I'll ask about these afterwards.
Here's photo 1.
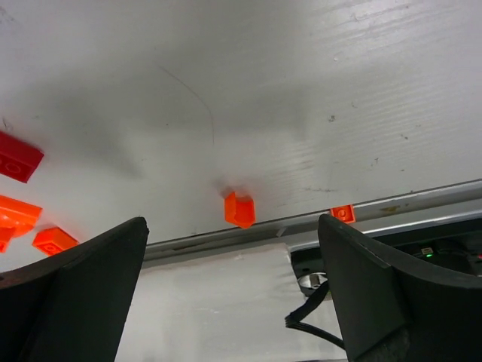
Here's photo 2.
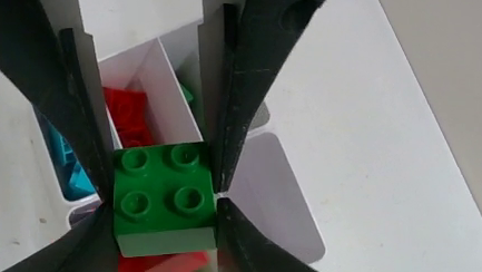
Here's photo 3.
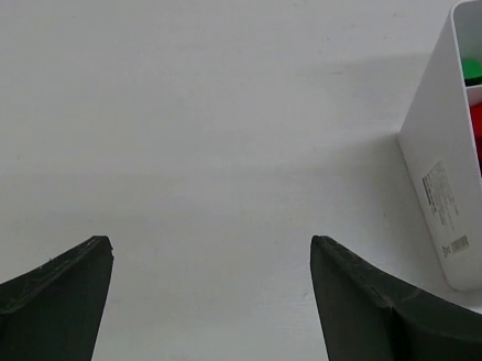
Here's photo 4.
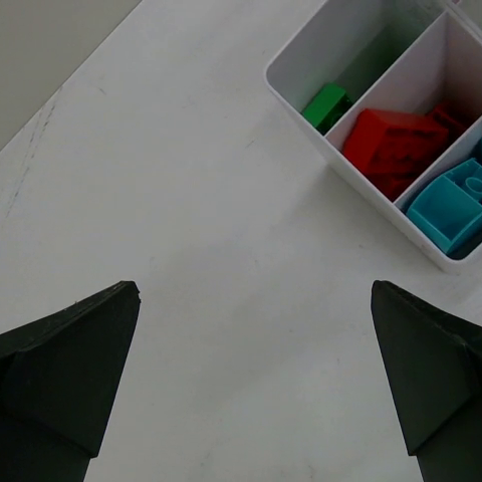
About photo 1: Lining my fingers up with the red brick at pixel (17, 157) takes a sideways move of 0.098 metres left.
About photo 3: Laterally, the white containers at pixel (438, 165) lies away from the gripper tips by 0.155 metres right.
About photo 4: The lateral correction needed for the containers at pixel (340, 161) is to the right.
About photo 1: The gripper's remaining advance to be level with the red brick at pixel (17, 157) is 0.015 metres.
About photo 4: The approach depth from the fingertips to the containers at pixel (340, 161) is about 0.110 metres.
